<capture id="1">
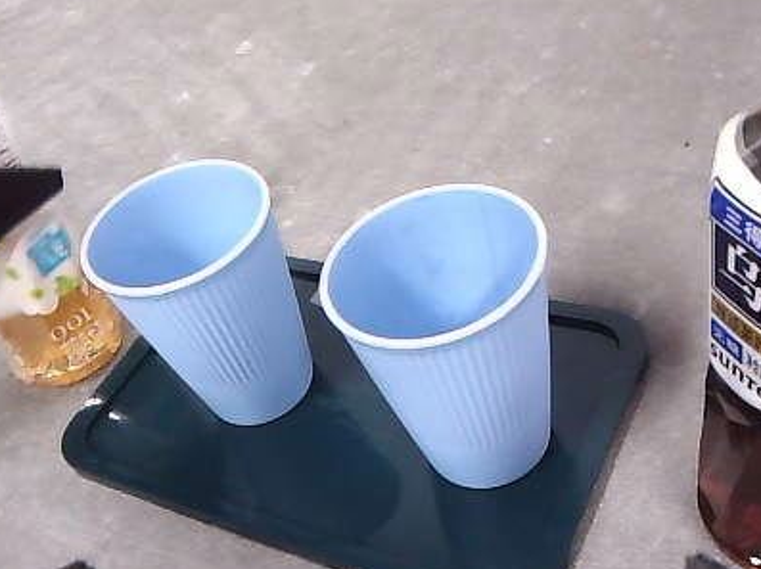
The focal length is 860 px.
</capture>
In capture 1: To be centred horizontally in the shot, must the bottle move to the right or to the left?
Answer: right
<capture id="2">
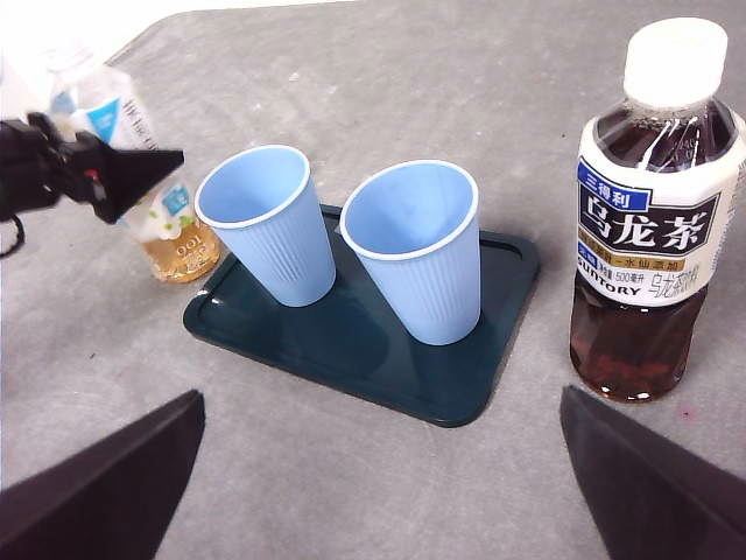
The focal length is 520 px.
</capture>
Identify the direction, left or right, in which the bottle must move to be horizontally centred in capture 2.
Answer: right
